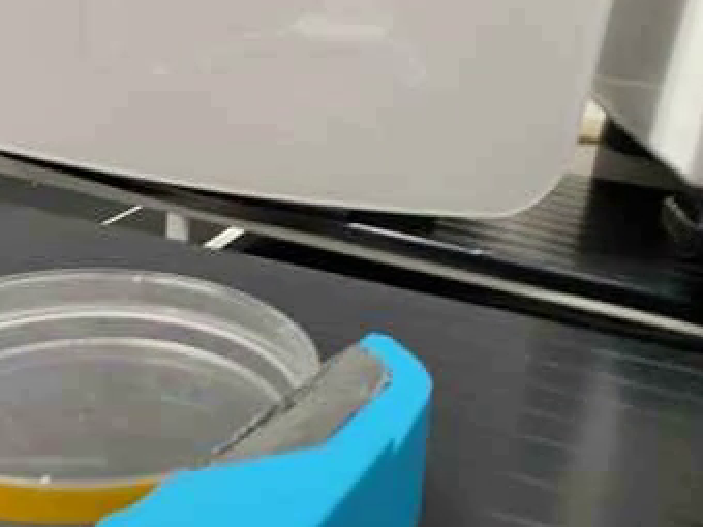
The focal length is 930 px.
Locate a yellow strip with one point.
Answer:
(11,492)

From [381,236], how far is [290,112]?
0.054 metres

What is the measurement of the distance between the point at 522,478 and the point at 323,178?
15.4cm

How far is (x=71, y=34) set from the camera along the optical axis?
32.6cm

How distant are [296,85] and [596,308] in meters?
0.127

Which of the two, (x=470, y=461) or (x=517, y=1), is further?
(x=517, y=1)

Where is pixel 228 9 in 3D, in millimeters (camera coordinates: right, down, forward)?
(-41, -85, 314)

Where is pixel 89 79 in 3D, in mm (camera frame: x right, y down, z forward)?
(-92, -65, 331)

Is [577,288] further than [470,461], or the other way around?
[577,288]

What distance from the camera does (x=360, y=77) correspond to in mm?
315

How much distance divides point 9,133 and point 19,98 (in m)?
0.015

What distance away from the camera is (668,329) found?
0.308 meters

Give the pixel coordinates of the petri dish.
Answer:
(73,385)

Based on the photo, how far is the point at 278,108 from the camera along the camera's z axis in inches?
12.75

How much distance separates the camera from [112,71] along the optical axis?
1.079ft

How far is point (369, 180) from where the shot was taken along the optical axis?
32.8 cm

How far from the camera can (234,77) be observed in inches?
12.69

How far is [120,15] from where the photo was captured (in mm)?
320
